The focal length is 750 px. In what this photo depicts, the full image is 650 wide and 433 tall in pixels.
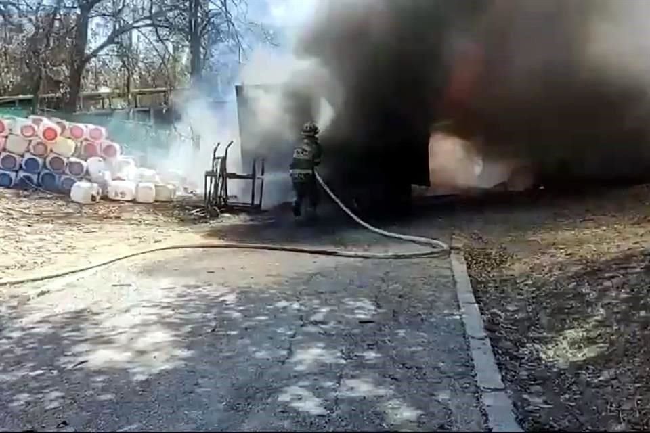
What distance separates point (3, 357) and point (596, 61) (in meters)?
11.3

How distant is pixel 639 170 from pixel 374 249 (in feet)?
21.6

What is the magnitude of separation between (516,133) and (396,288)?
8.14 meters

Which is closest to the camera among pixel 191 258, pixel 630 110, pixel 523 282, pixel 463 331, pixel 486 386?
pixel 486 386

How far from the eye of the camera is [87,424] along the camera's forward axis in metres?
3.77

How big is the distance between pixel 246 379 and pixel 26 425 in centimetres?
121

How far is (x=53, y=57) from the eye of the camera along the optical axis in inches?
695

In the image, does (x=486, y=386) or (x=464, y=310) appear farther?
(x=464, y=310)

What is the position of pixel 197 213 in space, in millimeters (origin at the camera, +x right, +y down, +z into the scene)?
(-2075, -50, 12133)

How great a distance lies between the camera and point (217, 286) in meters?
6.85

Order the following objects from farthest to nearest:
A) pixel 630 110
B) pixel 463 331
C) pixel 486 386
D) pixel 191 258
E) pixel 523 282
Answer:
pixel 630 110, pixel 191 258, pixel 523 282, pixel 463 331, pixel 486 386

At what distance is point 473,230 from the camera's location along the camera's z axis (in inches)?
390

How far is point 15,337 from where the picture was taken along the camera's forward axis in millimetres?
5375

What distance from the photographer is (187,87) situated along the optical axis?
828 inches

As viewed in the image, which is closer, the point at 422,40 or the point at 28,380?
the point at 28,380

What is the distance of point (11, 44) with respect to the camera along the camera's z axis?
1800 cm

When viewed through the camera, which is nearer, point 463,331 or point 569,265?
point 463,331

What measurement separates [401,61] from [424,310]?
8.31m

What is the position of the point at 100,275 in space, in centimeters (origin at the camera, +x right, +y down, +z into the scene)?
(-225, 59, 747)

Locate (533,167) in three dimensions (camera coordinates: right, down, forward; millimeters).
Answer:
(3941, -929, 14125)

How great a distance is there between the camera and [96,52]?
1761 cm

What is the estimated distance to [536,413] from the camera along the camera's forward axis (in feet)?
12.8

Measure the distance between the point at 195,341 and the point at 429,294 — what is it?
2219mm
